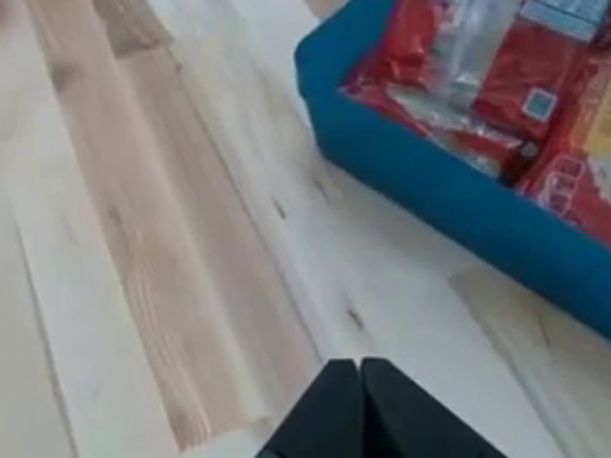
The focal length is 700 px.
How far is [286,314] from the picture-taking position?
13.89 inches

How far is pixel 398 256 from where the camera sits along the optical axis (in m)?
0.371

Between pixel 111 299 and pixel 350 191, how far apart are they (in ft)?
0.476

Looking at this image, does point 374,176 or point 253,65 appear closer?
point 374,176

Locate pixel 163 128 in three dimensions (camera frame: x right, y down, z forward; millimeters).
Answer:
(-88, -61, 430)

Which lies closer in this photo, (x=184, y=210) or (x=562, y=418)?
(x=562, y=418)

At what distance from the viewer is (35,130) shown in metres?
0.434

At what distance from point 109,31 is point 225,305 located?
23.9 centimetres

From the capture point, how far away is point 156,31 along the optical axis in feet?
1.586

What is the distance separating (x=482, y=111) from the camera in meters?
0.362

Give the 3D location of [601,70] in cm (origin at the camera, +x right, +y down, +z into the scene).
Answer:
(15.4, -8.2, 37.1)

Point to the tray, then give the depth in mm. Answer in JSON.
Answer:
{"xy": [601, 268], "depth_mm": 301}

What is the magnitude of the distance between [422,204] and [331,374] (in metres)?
0.280

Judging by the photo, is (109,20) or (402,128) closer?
(402,128)

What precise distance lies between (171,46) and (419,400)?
1.399 feet

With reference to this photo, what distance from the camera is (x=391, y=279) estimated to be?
1.190ft

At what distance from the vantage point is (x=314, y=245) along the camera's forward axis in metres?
0.377

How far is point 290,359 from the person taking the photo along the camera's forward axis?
1.110ft
